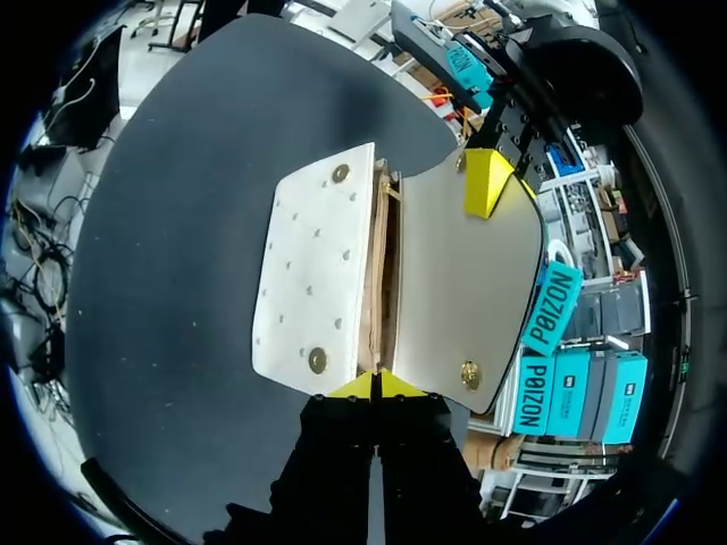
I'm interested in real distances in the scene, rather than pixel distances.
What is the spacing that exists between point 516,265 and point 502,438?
1.05 meters

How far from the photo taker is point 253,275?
0.736 ft

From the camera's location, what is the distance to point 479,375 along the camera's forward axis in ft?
0.38

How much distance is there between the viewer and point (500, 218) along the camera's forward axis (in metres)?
0.11

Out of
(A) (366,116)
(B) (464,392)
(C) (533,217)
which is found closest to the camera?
(C) (533,217)

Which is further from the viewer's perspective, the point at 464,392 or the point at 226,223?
the point at 226,223

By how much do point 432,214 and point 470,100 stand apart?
1.34 meters

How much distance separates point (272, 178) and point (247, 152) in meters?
0.05

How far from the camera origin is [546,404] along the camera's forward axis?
679 mm

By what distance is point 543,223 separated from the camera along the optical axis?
0.09 m

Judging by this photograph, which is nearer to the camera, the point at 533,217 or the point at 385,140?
the point at 533,217

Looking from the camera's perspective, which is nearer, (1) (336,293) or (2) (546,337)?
(1) (336,293)

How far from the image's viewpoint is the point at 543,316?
739 millimetres

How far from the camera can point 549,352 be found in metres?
0.70

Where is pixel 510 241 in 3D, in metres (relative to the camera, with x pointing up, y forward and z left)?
(0.021, 0.108, -0.069)

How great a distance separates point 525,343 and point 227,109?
3.539ft

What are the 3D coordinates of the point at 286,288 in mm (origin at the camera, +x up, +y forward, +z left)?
(-6, 192, 74)

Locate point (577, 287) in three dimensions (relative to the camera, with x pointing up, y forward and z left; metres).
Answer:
(-0.023, 0.643, -0.736)

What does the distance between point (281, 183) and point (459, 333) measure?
0.762 ft

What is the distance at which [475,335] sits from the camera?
123 mm

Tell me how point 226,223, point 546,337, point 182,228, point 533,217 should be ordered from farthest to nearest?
point 546,337 → point 226,223 → point 182,228 → point 533,217

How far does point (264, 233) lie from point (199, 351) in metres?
0.14

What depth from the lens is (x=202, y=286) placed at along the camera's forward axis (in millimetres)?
187
